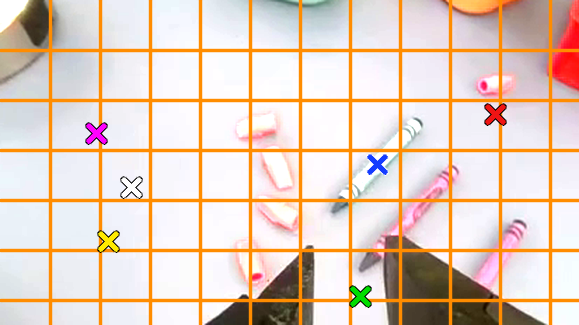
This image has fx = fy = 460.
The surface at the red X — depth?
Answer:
Estimated at 315mm.
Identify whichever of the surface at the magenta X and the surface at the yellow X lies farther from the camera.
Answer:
I think the surface at the magenta X.
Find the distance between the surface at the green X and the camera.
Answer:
Around 237mm.
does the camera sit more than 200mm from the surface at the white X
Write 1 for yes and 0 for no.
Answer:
1
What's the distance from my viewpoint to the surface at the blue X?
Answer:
The depth is 275mm.
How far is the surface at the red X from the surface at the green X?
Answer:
About 167mm apart.
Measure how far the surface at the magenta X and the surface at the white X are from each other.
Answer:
47mm or so.
